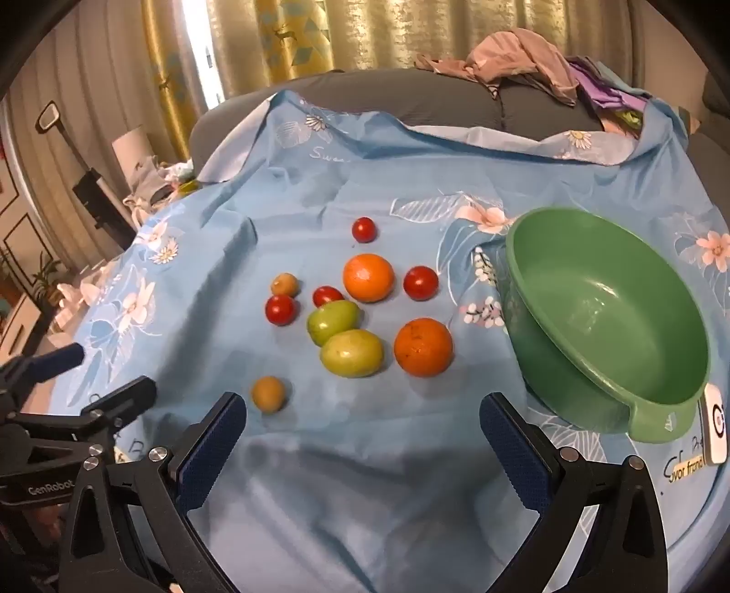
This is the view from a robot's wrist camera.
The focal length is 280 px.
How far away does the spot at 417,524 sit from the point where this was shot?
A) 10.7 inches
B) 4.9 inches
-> B) 4.9 inches
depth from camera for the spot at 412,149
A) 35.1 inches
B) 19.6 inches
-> B) 19.6 inches
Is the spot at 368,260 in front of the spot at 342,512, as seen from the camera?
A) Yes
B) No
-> B) No
